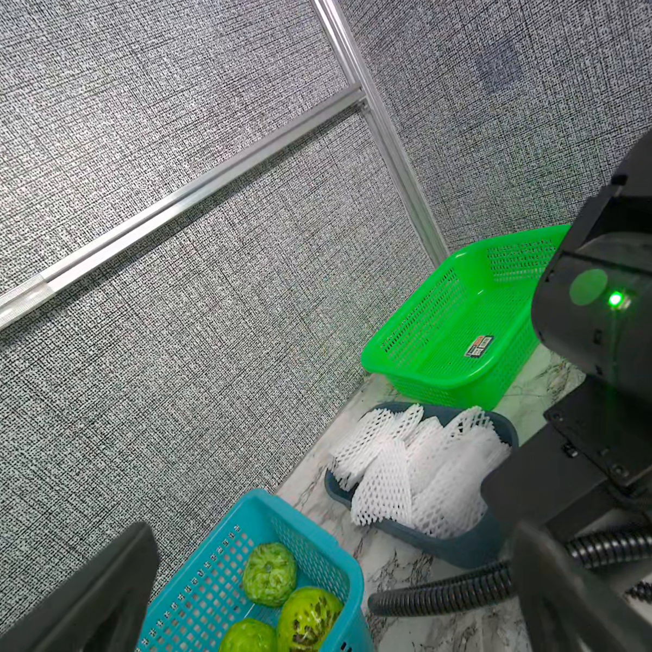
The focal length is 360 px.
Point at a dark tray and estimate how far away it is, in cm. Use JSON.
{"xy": [474, 549], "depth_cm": 34.5}
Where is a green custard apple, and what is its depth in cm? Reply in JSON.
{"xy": [271, 571], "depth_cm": 43.6}
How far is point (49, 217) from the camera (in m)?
0.496
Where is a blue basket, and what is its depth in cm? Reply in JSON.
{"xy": [191, 614], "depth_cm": 45.0}
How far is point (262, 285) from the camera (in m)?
0.689
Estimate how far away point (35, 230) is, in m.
0.488
